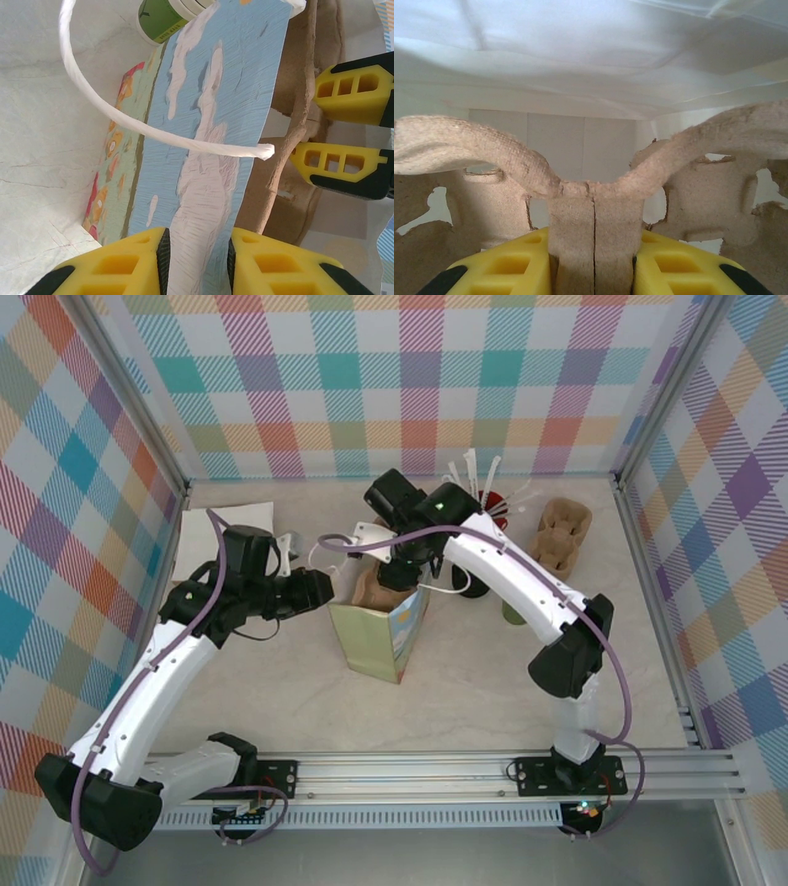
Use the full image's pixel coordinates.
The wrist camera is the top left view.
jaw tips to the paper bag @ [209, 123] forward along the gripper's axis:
0.048 m
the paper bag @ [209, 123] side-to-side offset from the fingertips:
0.007 m to the right
